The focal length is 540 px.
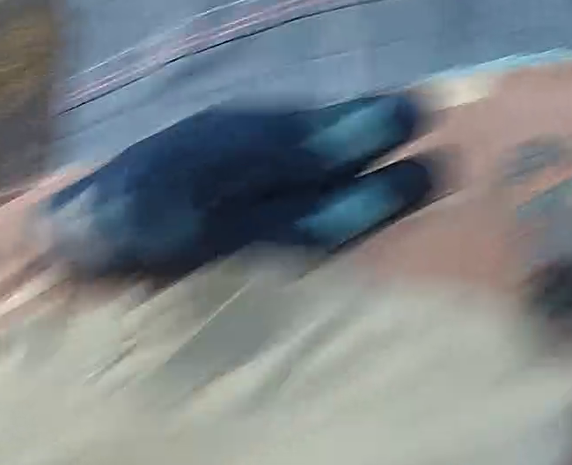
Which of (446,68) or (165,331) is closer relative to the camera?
(165,331)

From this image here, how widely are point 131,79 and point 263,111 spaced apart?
74.2 centimetres

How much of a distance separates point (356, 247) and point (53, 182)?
0.563 m

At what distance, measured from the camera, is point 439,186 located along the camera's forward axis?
348mm

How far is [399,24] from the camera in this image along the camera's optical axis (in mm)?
749

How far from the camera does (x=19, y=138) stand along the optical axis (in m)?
1.069

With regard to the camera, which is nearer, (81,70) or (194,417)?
(194,417)

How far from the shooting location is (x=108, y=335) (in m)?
0.326

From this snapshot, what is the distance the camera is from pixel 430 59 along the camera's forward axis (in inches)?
28.77

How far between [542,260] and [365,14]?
0.670 metres

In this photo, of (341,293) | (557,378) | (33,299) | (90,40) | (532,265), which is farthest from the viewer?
(90,40)

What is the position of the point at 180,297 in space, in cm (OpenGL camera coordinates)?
(-6.0, -3.5, -30.4)

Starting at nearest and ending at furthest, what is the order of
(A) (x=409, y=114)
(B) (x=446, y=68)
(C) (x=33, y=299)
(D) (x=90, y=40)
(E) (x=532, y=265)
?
(E) (x=532, y=265), (A) (x=409, y=114), (C) (x=33, y=299), (B) (x=446, y=68), (D) (x=90, y=40)

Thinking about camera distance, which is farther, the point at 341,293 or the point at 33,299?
the point at 33,299

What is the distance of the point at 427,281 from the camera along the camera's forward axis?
0.253 m

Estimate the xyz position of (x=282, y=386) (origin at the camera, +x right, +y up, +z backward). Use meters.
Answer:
(-0.002, -0.068, -0.234)

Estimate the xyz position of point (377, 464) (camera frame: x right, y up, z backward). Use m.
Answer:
(0.032, -0.083, -0.180)

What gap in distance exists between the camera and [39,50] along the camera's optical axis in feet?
3.452

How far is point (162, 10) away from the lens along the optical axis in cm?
93.3

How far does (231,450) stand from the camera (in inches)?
8.47

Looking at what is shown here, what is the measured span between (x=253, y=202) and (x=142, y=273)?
125mm

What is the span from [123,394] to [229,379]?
66mm

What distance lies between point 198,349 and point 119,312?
0.094 metres
